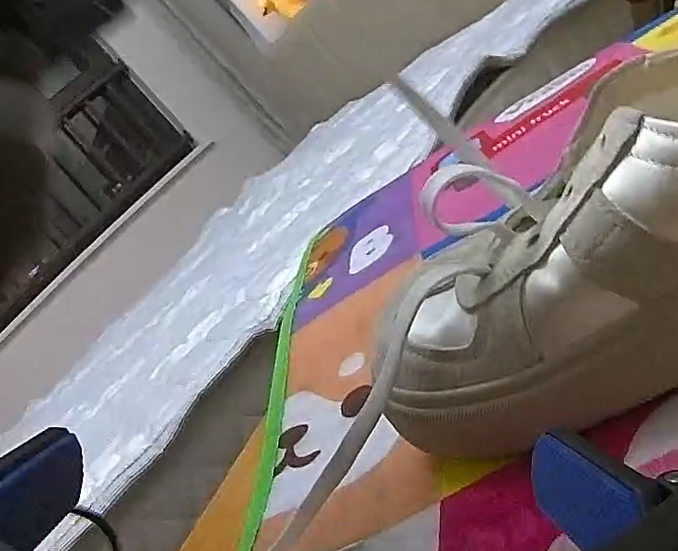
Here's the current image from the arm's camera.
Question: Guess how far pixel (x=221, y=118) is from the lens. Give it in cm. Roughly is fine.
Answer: Approx. 306 centimeters

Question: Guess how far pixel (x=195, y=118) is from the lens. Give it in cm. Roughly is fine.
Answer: Approx. 302 centimeters

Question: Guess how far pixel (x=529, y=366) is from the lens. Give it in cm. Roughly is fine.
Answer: Approx. 19 centimeters

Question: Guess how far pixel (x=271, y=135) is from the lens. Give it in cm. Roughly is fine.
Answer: Approx. 311 centimeters

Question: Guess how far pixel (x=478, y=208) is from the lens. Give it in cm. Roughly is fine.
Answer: Approx. 41 centimeters

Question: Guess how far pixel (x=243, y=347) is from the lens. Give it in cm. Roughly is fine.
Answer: Approx. 69 centimeters

